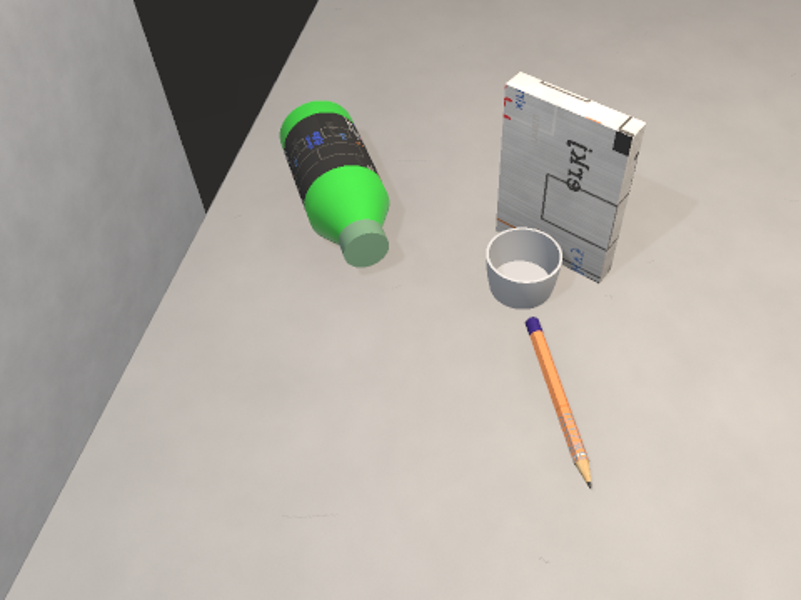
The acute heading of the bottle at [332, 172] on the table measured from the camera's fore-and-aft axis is 15 deg.
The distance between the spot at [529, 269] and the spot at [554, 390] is 0.10 m.
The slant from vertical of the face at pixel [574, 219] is 0 deg.
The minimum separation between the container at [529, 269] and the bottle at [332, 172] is 0.06 m.
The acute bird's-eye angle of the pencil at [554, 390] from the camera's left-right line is 81 deg.
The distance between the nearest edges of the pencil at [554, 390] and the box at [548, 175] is 0.05 m.
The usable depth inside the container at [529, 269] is 0.03 m.
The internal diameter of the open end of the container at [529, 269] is 0.04 m.
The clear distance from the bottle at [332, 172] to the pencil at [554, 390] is 0.10 m.
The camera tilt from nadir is 40 deg.
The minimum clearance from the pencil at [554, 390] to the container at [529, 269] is 0.01 m.
